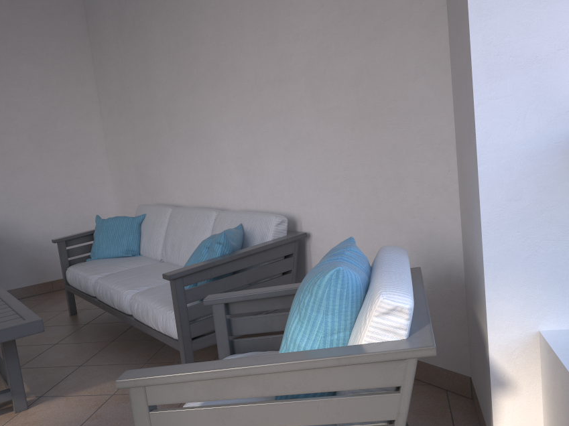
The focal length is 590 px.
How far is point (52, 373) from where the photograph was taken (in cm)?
333

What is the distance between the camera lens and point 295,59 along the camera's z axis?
3066mm

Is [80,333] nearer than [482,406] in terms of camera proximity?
No

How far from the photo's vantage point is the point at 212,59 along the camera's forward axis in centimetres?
376

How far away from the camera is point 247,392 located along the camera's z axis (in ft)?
4.78

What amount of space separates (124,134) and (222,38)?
193 cm

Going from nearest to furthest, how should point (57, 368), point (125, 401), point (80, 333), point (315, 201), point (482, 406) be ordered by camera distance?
point (482, 406)
point (125, 401)
point (315, 201)
point (57, 368)
point (80, 333)

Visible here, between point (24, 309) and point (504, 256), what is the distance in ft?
7.43

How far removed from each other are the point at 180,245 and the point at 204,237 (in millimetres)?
276

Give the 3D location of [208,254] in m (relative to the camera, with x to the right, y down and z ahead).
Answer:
(-0.38, 0.21, 3.02)

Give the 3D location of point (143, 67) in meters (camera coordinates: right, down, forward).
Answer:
(-1.10, -1.13, 4.67)

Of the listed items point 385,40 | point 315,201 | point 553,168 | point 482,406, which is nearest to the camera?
point 553,168

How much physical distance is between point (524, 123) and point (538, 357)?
0.71 m

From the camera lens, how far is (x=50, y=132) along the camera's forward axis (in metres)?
5.41

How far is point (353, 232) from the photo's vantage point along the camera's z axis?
2.91 meters

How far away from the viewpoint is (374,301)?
1.45 metres

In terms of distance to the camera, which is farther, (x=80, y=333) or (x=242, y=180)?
(x=80, y=333)

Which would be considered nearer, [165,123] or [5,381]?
[5,381]

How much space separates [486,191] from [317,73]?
4.62 ft

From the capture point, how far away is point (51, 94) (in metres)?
5.41

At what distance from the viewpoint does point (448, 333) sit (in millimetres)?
2501

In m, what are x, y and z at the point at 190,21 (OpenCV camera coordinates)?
(-0.61, -1.25, 3.92)

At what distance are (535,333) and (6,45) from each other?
4973 mm
